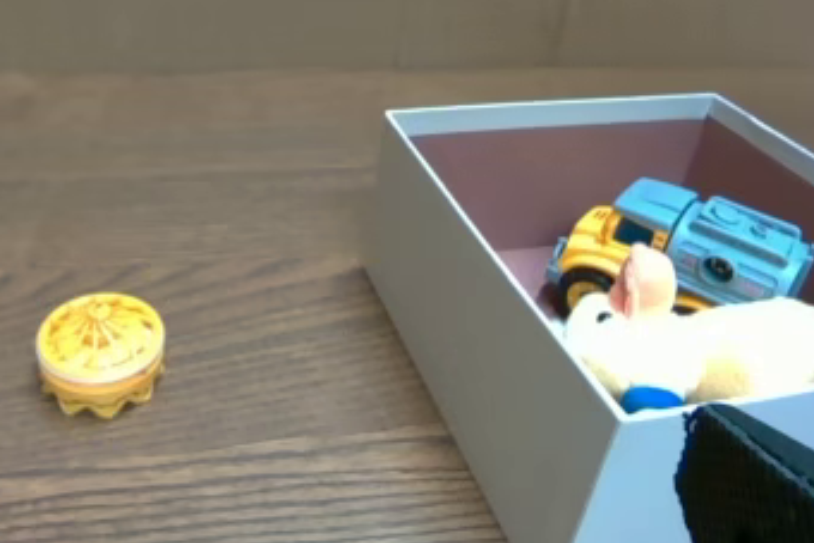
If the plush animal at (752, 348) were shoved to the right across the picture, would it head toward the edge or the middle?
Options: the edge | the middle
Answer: the edge
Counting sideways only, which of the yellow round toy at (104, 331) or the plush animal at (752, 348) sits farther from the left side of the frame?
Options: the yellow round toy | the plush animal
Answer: the plush animal
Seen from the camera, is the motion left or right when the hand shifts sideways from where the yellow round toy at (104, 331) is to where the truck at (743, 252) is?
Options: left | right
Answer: right
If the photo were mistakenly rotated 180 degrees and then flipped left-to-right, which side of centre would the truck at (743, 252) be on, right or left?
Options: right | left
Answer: right
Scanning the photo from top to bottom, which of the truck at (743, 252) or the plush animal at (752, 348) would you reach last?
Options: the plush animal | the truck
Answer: the plush animal
